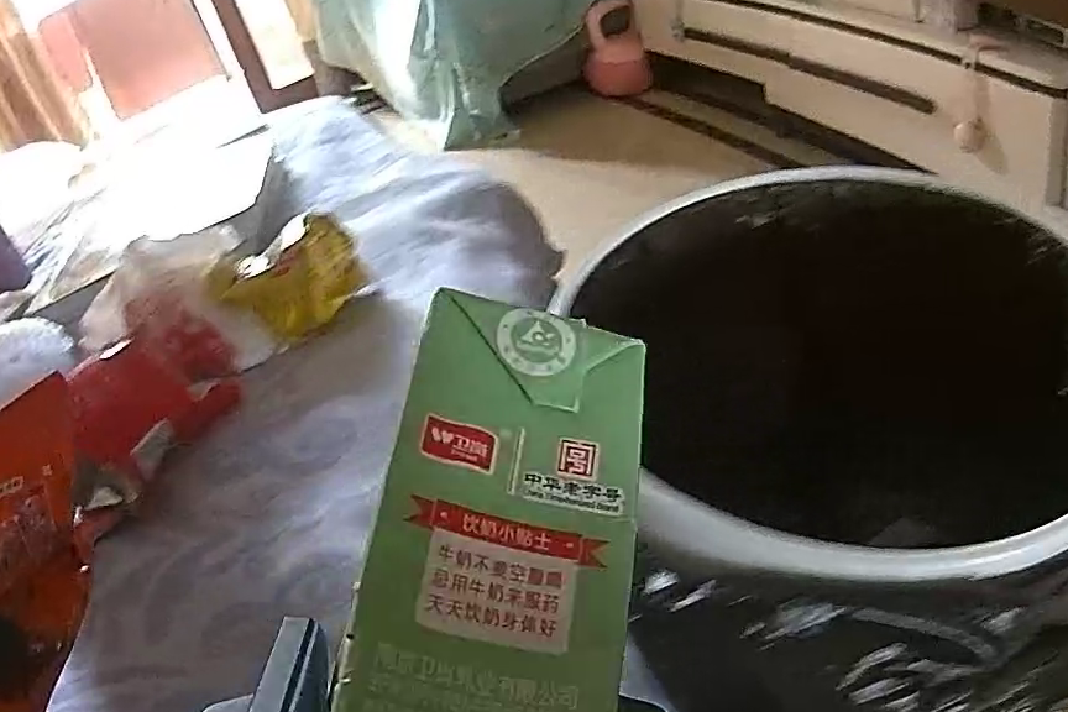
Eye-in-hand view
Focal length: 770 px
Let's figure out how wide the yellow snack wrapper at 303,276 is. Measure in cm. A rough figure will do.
5 centimeters
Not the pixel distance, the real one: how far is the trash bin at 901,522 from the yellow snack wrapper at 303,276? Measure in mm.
Straight line: 269 millimeters.
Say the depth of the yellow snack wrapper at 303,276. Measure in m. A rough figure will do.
About 0.31 meters from the camera.
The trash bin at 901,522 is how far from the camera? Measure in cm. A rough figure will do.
I'd estimate 27 centimeters.
